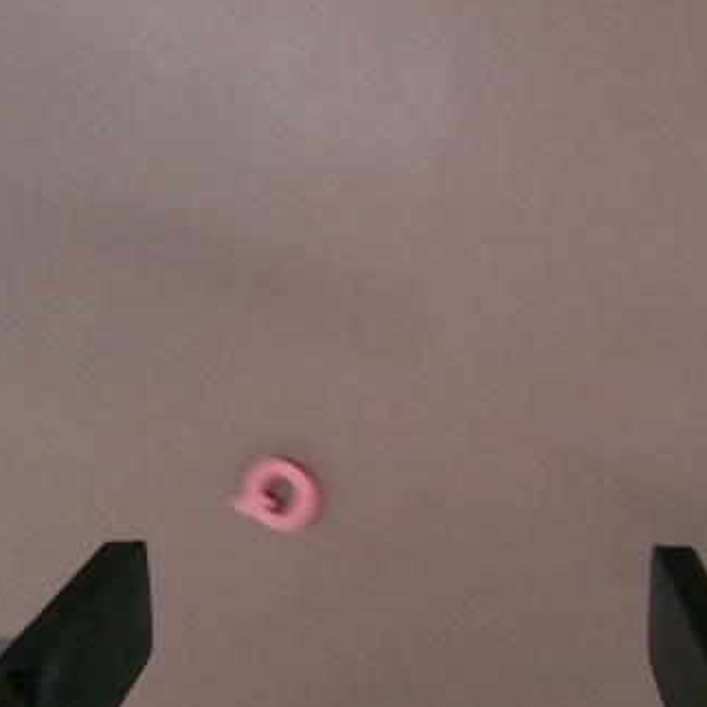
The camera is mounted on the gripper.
### How wide should I open the fingers to get around the pink letter at (275, 497)? Answer in a sentence.
A gripper closing on the pink letter at (275, 497) needs an opening of about 3.9 cm.

### How far does the pink letter at (275, 497) lie from the point of view of this shot? Answer in a sentence.
The distance between the lens and the pink letter at (275, 497) is 39.5 cm.

